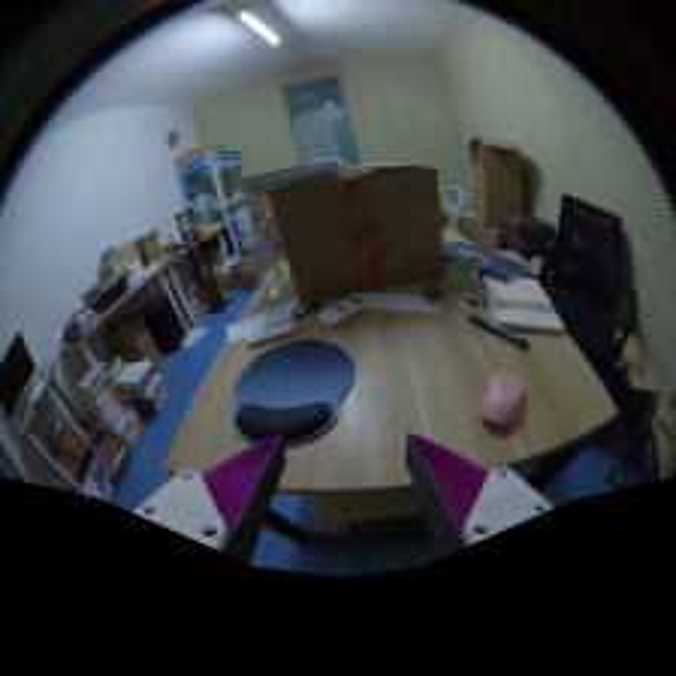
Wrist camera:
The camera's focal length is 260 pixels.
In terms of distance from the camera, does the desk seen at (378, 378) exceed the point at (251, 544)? Yes
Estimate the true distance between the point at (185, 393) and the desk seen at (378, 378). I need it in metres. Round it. 1.62m
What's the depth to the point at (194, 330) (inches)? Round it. 91in
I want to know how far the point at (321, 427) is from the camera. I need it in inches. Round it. 15in
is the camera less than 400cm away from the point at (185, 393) Yes
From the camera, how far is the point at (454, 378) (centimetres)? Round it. 40cm
